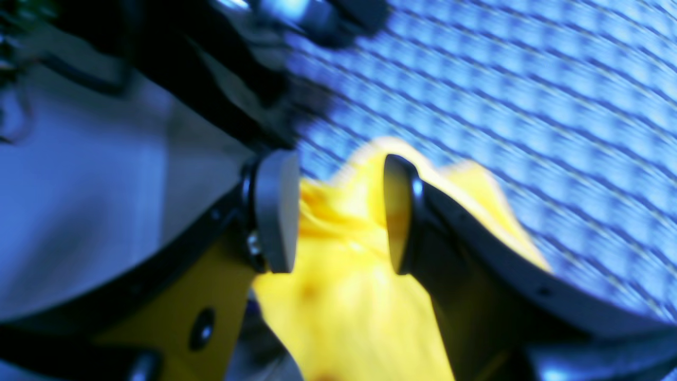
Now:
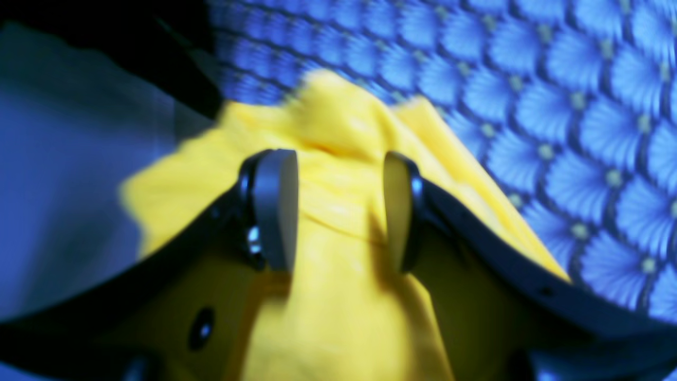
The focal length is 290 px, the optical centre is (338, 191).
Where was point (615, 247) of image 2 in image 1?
[591, 267]
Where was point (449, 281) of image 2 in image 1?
on the gripper
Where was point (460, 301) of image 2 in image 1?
on the gripper
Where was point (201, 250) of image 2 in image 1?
on the gripper
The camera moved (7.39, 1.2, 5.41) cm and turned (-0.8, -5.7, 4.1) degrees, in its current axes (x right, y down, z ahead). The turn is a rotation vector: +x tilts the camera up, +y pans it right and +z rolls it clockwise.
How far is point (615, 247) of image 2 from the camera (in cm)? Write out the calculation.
Match in image 1: (591, 267)
Lens distortion: small
Corrected for the turn = (591, 267) rotated by (0.8, 5.7, -4.1) degrees = (651, 249)
Shift in x = 651 - 615 = 36 px
Pixels from centre = 651 - 338 = 313 px
Depth = (focal length * move right - pixels from centre * move ahead) / shift = (290 * 7.39 - 313 * 5.41) / 36 = (2143.1 - 1693.33) / 36 = 449.77 / 36 = 12.5 cm
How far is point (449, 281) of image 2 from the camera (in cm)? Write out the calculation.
Match in image 1: it moves with the camera, so can't triangulate
Estimated depth ~ 7.7 cm
